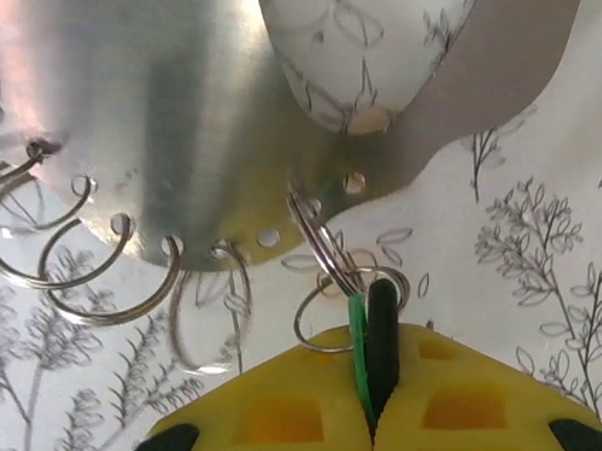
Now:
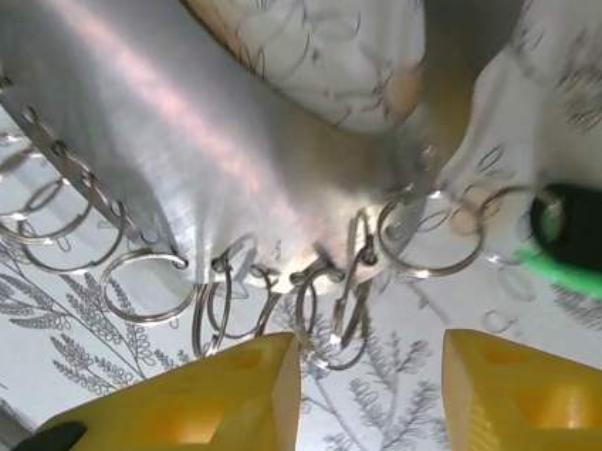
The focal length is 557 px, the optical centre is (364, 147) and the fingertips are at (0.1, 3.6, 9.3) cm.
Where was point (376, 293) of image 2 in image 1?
[191, 302]
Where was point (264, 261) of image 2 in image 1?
[101, 180]
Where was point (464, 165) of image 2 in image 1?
[371, 224]
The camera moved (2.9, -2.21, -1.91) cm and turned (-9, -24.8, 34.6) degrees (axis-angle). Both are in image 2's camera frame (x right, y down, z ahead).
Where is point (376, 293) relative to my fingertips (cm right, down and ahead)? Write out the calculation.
Same point in image 1: (191, 302)
Lens distortion: small
Without the rotation = (191, 302) rotated by (9, 24.8, -34.6) degrees = (514, 211)
Parallax in x = 514 - 376 = 138 px
Pixels from centre = 514 - 364 = 150 px
Depth = (focal length * move right - pixels from centre * move ahead) / parallax = (557 * 2.9 - 150 * (-1.91)) / 138 = (1615.3 - (-286.5)) / 138 = 1901.8 / 138 = 13.8 cm
Right of the camera = (x - centre x) * depth / focal length = (376 - 364) * 13.8 / 557 = 0.3 cm
Down from the camera = (y - centre y) * depth / focal length = (293 - 147) * 13.8 / 557 = 3.6 cm
From the fingertips = (right, down, depth) - fingertips = (0.3, 3.6, 13.8) - (0.1, 3.6, 9.3) = (0.2, 0.0, 4.5) cm
Would the fingertips close on that exact spot? no
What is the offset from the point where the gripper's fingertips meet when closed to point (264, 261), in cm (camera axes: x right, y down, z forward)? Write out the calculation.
Same point in image 1: (101, 180)
Lens distortion: small
Without the rotation = (101, 180) rotated by (9, 24.8, -34.6) degrees = (381, 159)
Parallax in x = 381 - 264 = 117 px
Pixels from centre = 381 - 364 = 17 px
Depth = (focal length * move right - pixels from centre * move ahead) / parallax = (557 * 2.9 - 17 * (-1.91)) / 117 = (1615.3 - (-32.47)) / 117 = 1647.77 / 117 = 14.1 cm
Right of the camera = (x - centre x) * depth / focal length = (264 - 364) * 14.1 / 557 = -2.5 cm
Down from the camera = (y - centre y) * depth / focal length = (261 - 147) * 14.1 / 557 = 2.9 cm
From the fingertips = (right, down, depth) - fingertips = (-2.5, 2.9, 14.1) - (0.1, 3.6, 9.3) = (-2.6, -0.7, 4.8) cm
Would the fingertips close on that exact spot? no
